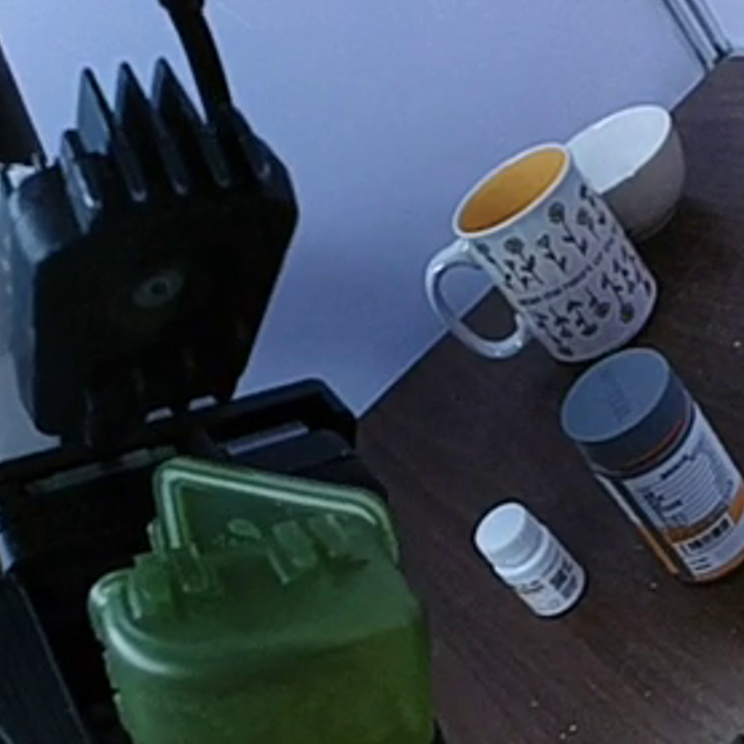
Query: With the gripper camera view in mind, would the white bottle at column 515, row 541 be narrower than 7.2 centimeters? Yes or no?
Result: Yes.
Query: Using the white bottle at column 515, row 541 as the anchor, which vertical direction in the image is the patterned mug at column 533, row 226? Answer up or down.
Result: Up.
Query: In which direction, left or right, would the patterned mug at column 533, row 226 need to slide to be horizontally centred in this wrist-camera image?
Result: Left.
